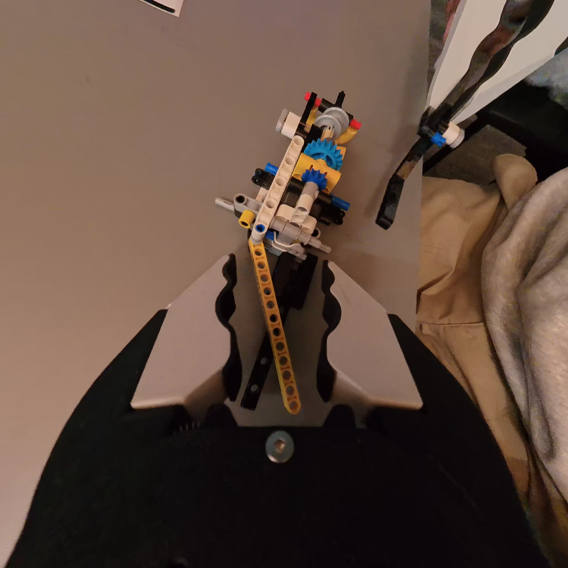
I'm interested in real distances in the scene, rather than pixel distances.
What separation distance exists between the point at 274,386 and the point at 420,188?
21.3 cm

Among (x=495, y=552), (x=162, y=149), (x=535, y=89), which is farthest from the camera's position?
(x=535, y=89)

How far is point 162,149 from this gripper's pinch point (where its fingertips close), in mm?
114

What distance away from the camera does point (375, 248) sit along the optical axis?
0.636 ft

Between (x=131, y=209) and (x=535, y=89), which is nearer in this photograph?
(x=131, y=209)

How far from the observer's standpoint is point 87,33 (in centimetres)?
16.4

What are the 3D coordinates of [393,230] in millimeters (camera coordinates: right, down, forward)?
(93, -45, 202)

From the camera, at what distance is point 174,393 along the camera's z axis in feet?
0.209

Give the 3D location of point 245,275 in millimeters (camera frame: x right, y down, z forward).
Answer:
(-26, -6, 161)

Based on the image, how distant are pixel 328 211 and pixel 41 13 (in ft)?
0.758

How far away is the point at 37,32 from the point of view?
154 mm

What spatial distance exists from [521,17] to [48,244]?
350mm

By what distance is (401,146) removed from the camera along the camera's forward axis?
0.733 feet

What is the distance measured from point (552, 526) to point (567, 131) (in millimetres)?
405

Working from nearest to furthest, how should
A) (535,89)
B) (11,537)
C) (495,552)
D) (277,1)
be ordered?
(495,552)
(11,537)
(277,1)
(535,89)

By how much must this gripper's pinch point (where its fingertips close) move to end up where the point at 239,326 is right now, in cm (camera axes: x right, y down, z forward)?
(-2.9, 4.2, 0.1)

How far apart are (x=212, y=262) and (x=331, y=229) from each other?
94mm

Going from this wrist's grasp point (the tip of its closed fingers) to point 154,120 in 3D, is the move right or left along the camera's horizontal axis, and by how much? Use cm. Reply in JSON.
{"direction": "left", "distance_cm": 8.9}

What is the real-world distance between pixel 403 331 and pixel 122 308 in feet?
0.478

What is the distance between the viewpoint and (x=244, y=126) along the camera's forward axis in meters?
0.183

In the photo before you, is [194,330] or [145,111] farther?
[145,111]

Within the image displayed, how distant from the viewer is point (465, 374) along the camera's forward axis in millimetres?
223

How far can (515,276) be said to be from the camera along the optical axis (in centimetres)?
20.3

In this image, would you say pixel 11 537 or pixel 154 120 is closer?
pixel 11 537

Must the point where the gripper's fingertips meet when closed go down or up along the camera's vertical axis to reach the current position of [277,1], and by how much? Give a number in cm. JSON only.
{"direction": "up", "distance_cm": 24.1}

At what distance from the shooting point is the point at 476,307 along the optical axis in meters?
0.228

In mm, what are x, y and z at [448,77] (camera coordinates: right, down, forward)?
(103, -130, 149)
